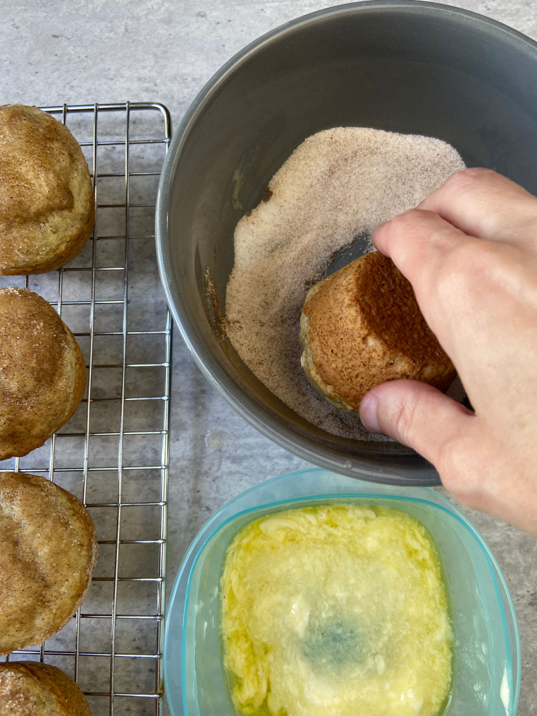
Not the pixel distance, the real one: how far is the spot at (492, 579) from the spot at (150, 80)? ~27.5 cm
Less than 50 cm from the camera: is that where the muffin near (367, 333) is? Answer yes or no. Yes
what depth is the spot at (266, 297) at ~33.5 cm
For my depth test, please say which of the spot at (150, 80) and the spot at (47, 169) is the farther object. The spot at (150, 80)
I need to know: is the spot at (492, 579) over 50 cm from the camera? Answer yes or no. No
